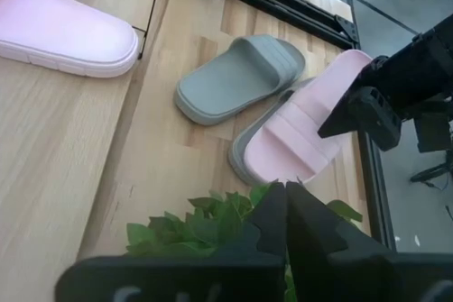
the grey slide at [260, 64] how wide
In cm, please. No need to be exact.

9 cm

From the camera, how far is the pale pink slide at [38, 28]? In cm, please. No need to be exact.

28 cm

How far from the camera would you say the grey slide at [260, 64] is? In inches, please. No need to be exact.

17 in

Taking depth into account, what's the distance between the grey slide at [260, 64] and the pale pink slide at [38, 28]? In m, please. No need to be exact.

0.27 m

